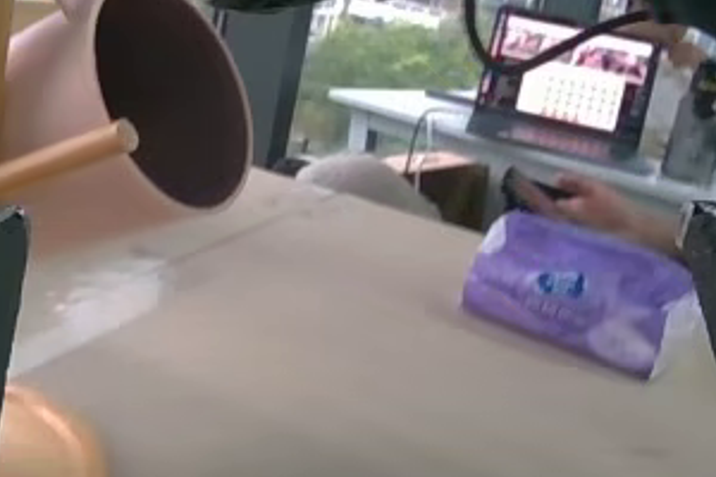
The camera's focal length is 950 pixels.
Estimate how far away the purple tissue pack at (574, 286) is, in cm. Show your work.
True size ≈ 11.3 cm
Edges: (480, 249), (664, 322)
Size in pixels = sqrt((664 - 480)^2 + (322 - 249)^2) = 198 px
Depth = focal length * true size / size in pixels = 950 * 11.3 / 198 = 54.2 cm
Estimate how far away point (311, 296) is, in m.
0.562
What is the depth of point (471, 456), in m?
0.403
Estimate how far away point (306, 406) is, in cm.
42.2
